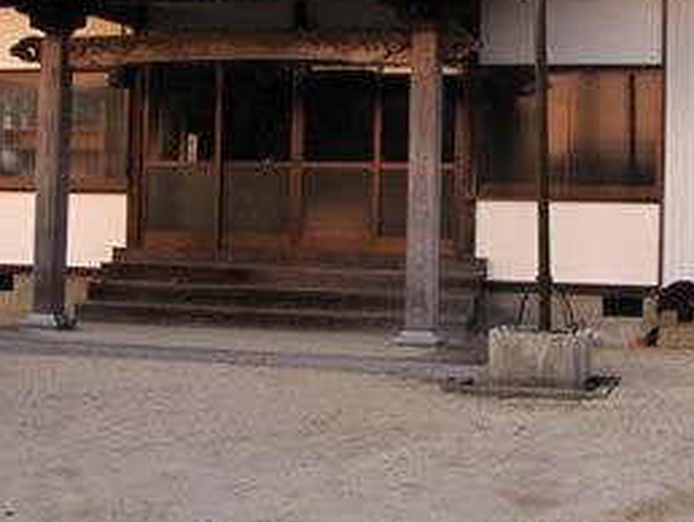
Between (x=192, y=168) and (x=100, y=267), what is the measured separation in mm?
1246

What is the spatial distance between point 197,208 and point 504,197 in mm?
2963

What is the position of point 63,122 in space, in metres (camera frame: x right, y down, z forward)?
(-2.32, -1.14, 10.71)

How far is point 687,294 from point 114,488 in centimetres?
577

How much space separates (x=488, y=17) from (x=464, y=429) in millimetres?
5071

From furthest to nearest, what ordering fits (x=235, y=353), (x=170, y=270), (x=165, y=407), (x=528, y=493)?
(x=170, y=270) → (x=235, y=353) → (x=165, y=407) → (x=528, y=493)

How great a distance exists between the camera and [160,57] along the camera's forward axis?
10.5 meters

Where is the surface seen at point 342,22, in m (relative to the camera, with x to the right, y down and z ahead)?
(-0.04, -2.14, 11.61)

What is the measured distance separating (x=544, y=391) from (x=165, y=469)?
8.21ft

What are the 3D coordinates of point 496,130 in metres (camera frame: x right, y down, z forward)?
(1.29, -1.13, 11.19)

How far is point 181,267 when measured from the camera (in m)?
11.8

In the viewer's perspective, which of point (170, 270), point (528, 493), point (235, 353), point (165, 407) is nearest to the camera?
point (528, 493)

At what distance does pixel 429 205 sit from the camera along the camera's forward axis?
9.47 meters

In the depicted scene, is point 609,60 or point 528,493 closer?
point 528,493

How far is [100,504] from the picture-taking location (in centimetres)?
596

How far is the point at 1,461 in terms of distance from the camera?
6.66m

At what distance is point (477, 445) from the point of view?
267 inches

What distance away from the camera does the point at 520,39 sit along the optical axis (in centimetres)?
1108

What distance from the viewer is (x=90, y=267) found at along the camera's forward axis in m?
12.5

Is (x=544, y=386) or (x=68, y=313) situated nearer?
(x=544, y=386)

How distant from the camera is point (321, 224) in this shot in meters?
11.9

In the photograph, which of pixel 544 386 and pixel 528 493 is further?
pixel 544 386

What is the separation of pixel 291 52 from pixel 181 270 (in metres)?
2.68
